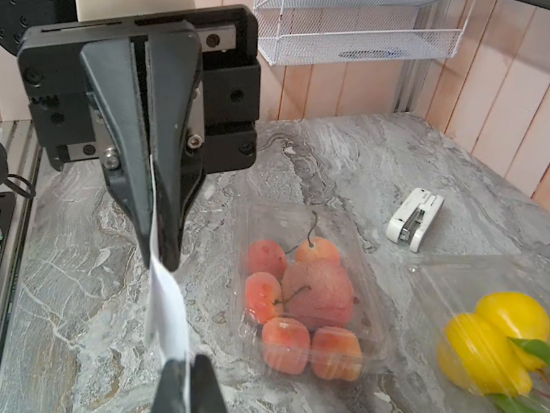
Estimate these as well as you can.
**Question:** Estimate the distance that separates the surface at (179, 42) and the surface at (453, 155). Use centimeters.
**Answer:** Estimated: 71.1 centimeters.

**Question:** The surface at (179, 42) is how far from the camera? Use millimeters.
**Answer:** 147 millimeters from the camera.

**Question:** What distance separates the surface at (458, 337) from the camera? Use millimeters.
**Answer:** I'd say 415 millimeters.

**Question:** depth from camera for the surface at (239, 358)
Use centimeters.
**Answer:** About 42.2 centimeters from the camera.

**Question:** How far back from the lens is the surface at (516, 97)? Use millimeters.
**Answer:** I'd estimate 733 millimeters.

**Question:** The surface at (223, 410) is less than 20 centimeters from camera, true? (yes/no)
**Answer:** yes

